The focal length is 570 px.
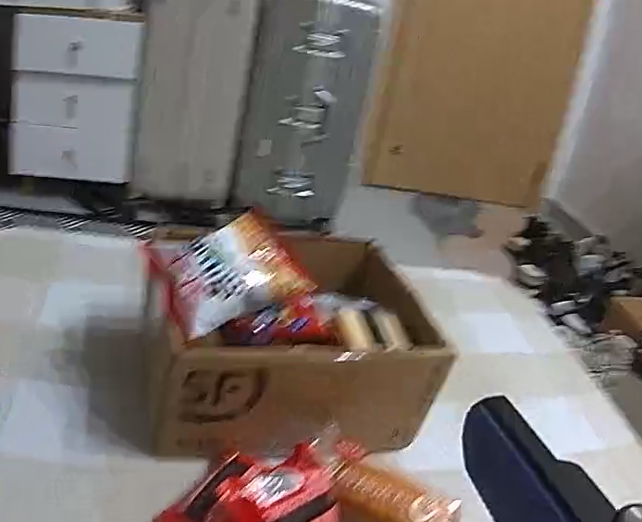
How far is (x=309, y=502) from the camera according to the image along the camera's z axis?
431mm

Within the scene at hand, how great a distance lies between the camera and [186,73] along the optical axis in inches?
75.76

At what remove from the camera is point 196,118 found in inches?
79.32

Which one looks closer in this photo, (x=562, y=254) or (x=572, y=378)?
(x=572, y=378)

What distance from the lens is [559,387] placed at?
74.0 cm

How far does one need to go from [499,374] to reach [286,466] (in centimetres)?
38.8

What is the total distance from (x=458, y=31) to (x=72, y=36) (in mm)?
2019

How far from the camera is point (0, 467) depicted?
41.6 centimetres

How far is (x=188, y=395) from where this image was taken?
44.3cm

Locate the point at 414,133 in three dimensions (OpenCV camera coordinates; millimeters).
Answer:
(528, -690, 3064)

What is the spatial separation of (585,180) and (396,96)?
4.613 feet

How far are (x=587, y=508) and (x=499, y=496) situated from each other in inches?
1.06

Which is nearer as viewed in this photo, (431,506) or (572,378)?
(431,506)

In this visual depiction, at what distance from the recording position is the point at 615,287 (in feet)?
7.853

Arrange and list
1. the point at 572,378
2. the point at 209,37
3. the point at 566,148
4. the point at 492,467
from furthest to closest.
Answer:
the point at 566,148, the point at 209,37, the point at 572,378, the point at 492,467

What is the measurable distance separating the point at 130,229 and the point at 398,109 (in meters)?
1.652

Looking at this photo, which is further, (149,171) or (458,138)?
(458,138)

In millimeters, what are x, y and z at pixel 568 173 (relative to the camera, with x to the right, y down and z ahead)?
(1674, -558, 3540)

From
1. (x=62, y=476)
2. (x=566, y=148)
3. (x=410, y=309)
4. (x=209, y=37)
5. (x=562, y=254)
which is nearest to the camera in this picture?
(x=62, y=476)

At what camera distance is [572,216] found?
346.3 centimetres

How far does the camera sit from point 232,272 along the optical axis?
51.0cm

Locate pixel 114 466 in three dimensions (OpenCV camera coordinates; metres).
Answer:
(-0.179, 0.186, 0.463)

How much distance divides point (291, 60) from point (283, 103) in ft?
0.536
